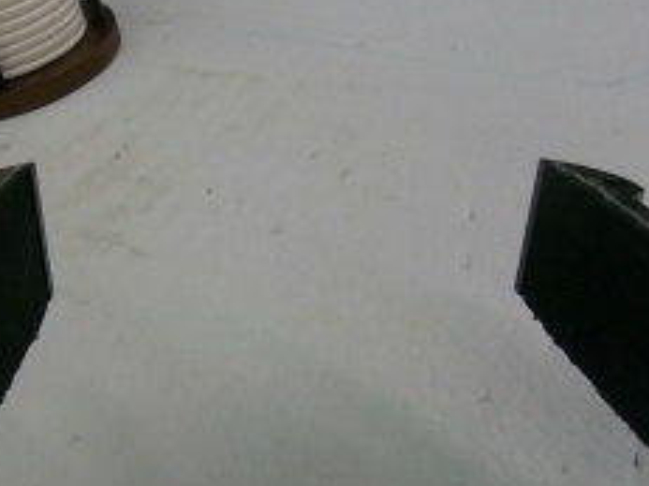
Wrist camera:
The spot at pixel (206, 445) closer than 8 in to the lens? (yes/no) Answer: Yes.
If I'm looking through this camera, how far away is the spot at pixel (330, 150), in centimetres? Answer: I'd say 20.9 cm.
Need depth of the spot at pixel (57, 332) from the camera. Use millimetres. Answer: I'd estimate 159 mm.
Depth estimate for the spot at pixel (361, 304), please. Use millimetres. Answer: 159 mm or so.
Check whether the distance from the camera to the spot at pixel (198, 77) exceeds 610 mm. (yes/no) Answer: No.
